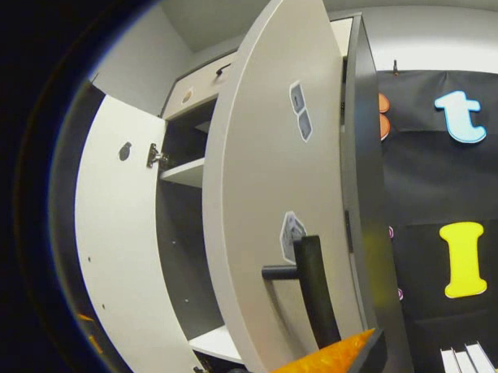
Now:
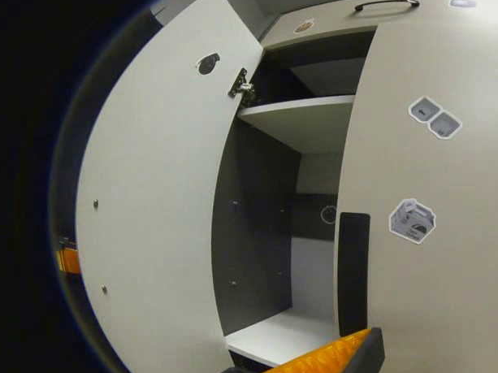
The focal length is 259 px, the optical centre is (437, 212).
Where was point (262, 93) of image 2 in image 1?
[175, 155]
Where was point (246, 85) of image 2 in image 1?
[159, 155]
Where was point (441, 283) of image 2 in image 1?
hidden
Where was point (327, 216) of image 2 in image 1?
hidden
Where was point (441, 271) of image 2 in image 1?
hidden
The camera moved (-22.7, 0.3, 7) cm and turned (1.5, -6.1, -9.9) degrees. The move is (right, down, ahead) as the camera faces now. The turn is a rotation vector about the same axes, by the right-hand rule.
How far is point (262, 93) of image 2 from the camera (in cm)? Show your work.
Match in image 1: (175, 155)
Lens distortion: too large to triangulate
Estimated depth ≈ 35.2 cm
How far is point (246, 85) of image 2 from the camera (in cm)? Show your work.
Match in image 1: (159, 155)
Lens distortion: too large to triangulate
Estimated depth ≈ 29.2 cm
